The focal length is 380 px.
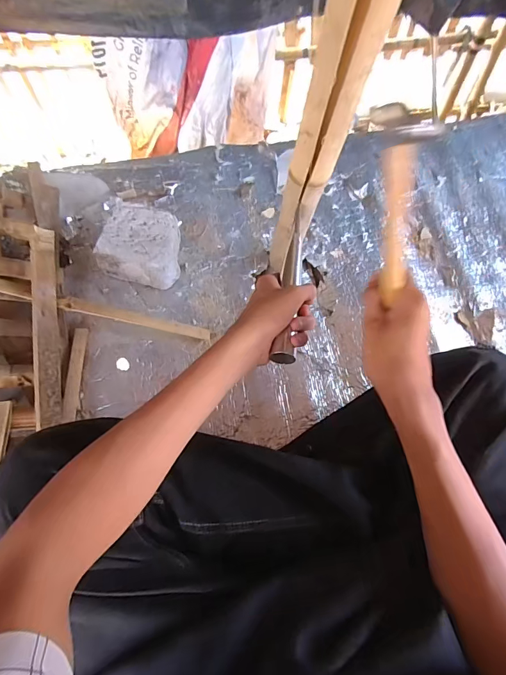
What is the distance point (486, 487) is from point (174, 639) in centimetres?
34.2

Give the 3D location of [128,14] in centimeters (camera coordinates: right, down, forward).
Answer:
(-31.2, -80.9, 94.7)

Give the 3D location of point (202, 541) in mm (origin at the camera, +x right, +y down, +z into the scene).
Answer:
(-51, 209, 388)

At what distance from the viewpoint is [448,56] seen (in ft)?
4.139

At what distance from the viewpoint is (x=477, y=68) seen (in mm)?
1349

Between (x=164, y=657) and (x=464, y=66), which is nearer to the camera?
(x=164, y=657)

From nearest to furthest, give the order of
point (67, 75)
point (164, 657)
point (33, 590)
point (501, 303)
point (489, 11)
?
point (33, 590) → point (164, 657) → point (501, 303) → point (489, 11) → point (67, 75)

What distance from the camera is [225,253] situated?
718mm

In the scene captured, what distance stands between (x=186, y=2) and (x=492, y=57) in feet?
3.516

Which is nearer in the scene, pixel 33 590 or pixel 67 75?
pixel 33 590

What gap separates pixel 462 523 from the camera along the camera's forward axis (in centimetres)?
33.9

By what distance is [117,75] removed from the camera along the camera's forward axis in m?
1.119

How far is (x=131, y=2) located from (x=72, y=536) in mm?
1152

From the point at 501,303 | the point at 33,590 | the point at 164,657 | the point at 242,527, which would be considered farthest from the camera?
the point at 501,303

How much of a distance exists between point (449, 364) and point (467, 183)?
1.721 feet

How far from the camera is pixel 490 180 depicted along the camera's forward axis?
77.6 centimetres

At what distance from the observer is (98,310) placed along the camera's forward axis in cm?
62.8

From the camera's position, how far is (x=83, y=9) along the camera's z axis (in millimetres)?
933

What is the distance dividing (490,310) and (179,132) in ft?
3.548

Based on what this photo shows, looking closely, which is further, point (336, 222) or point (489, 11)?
point (489, 11)

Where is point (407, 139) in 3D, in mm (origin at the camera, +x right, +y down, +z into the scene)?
(114, -146, 279)

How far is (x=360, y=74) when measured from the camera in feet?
1.204

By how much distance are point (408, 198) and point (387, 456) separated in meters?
0.553
